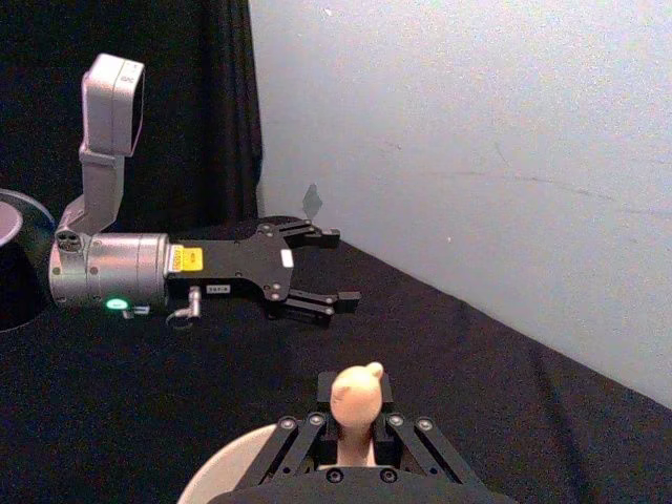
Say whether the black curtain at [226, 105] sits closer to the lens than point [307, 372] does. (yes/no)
No
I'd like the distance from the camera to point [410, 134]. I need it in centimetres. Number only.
57.7
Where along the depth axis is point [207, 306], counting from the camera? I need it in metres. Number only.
0.533
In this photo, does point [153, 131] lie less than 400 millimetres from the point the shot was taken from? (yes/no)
No
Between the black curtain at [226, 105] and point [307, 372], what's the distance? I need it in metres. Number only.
0.657
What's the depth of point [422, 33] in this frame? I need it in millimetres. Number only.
523
